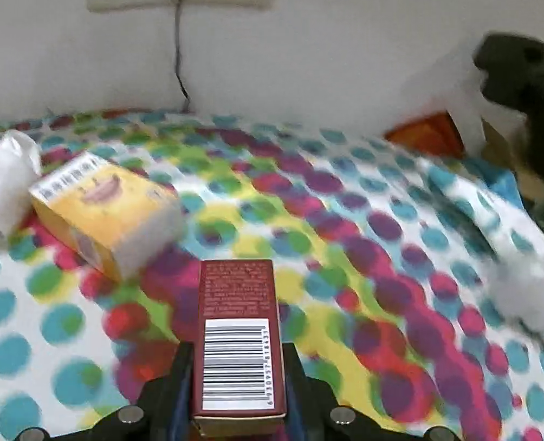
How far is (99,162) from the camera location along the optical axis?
0.619ft

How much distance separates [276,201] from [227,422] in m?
0.161

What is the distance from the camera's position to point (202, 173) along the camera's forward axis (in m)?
0.241

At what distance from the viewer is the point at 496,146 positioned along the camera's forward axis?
0.296 meters

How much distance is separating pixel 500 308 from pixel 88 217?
0.816 ft

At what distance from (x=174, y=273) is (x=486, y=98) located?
0.318 metres

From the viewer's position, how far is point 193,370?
0.090m

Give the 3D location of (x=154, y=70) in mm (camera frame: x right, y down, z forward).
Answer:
(-110, -151, 290)

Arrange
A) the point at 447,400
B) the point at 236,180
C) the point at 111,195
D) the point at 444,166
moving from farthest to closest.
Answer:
the point at 444,166 → the point at 236,180 → the point at 111,195 → the point at 447,400

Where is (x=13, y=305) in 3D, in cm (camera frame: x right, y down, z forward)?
(-13.9, 4.2, 13.6)

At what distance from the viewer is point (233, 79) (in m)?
0.300

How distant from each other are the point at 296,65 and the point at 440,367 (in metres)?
0.270

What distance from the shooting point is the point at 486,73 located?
0.273m

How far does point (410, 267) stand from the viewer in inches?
7.73

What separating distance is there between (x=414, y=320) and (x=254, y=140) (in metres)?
0.199

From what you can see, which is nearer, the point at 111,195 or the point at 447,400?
the point at 447,400

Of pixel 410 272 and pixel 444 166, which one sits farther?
pixel 444 166

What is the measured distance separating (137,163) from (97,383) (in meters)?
0.176

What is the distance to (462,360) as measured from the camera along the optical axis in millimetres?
149

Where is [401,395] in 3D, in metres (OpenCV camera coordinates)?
(0.063, 0.079, 0.132)

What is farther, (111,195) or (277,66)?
(277,66)

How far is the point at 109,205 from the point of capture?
0.160 m

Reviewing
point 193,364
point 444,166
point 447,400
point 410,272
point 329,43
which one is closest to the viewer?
point 193,364
